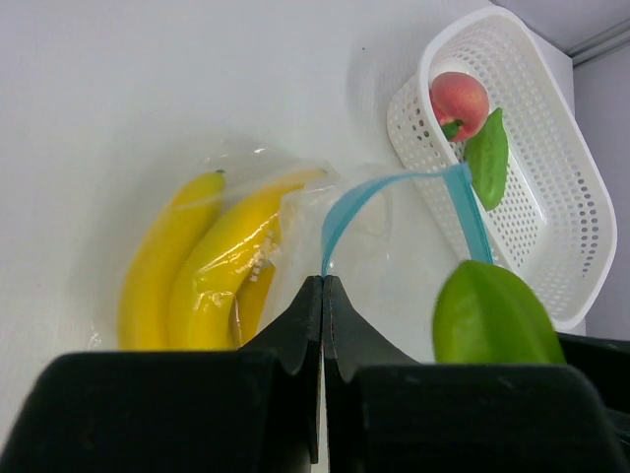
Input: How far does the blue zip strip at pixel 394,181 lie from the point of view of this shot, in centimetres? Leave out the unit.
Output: 42.8
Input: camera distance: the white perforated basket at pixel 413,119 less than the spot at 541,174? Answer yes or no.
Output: Yes
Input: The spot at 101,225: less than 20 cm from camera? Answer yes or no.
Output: No
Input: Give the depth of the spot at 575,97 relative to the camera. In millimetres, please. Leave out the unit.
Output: 715
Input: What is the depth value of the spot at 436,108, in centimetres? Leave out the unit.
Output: 42.3
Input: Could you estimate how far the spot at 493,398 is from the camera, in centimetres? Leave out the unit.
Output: 3.2
